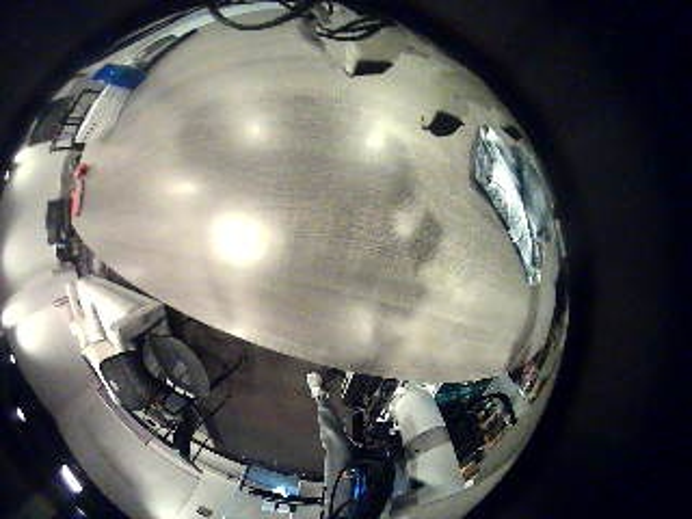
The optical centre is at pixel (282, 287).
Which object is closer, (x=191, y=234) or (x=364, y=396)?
(x=191, y=234)

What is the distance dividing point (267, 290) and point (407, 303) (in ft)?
0.510

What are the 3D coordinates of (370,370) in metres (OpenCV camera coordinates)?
(0.115, 0.107, 0.178)

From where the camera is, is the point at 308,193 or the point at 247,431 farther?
the point at 247,431

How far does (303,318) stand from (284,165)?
0.537ft

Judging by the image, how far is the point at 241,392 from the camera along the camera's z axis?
140.8cm

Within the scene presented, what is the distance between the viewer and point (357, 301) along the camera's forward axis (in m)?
0.159

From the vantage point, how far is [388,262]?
0.140m

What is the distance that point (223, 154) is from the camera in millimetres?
144

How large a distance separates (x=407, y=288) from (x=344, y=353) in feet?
0.337

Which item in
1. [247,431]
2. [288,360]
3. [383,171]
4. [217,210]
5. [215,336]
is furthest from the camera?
[247,431]

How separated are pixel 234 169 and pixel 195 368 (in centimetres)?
96.3

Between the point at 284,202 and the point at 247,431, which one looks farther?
the point at 247,431

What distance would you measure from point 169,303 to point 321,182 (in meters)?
0.267

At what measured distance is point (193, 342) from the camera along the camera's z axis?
4.362 ft

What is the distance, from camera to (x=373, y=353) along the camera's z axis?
0.561ft

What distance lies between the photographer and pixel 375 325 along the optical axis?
0.528 ft

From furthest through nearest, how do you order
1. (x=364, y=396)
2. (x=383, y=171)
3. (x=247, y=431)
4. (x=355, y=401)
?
(x=247, y=431), (x=355, y=401), (x=364, y=396), (x=383, y=171)

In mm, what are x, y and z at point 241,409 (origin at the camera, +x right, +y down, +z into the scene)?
(-452, 1379, 1527)

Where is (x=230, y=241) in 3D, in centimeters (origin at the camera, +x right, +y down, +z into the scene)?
(-5.7, -5.2, 17.3)

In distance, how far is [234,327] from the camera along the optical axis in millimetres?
207

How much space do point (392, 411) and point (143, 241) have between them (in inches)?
23.52

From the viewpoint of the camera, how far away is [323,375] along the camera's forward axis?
43.89 inches
